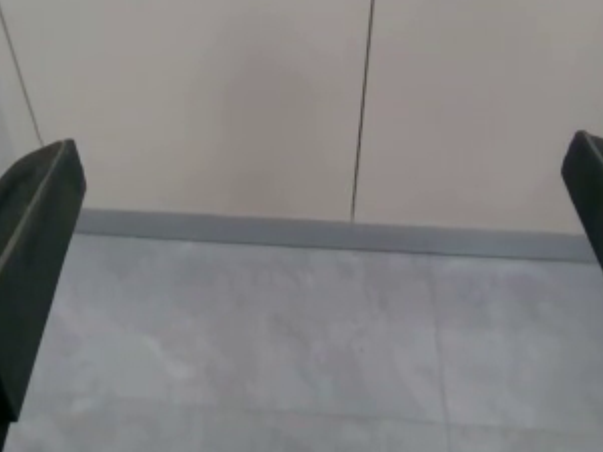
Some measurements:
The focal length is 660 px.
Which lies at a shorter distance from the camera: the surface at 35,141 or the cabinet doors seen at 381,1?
Looking at the surface at 35,141 and the cabinet doors seen at 381,1, the camera sits closer to the cabinet doors seen at 381,1.
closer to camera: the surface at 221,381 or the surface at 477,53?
Between the surface at 221,381 and the surface at 477,53, the one closer to the camera is the surface at 477,53.
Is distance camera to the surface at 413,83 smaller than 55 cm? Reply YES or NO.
NO
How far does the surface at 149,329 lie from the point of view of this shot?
Along the camera's viewing axis, the surface at 149,329 is 90.2 cm out.
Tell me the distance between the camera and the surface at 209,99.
The surface at 209,99 is at a depth of 75.2 cm.
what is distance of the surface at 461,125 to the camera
The scene depth at the surface at 461,125 is 77.2 cm.
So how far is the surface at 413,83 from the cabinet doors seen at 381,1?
In the real scene, the surface at 413,83 and the cabinet doors seen at 381,1 are separated by 10.9 cm, point to point.
